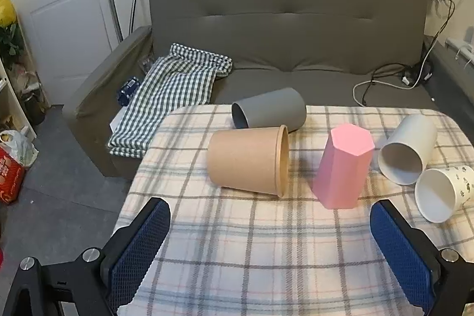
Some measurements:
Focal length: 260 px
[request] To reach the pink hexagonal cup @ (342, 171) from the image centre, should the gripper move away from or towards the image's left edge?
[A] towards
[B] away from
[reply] [B] away from
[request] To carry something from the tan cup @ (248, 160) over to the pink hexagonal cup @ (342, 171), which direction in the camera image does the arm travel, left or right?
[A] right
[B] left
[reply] [A] right
